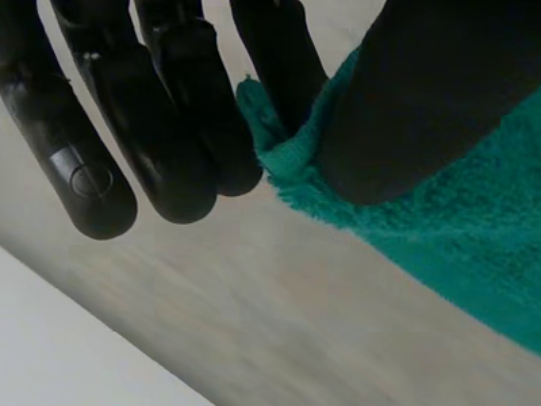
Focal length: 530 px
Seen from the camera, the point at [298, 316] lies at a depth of 0.587 m.
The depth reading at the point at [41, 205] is 0.690 m.
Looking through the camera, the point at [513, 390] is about 0.523 m away.
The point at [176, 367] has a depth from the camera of 0.627 m.
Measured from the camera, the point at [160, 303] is 0.636 m away.
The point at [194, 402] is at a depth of 0.585 m.
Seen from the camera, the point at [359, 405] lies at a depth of 0.564 m.
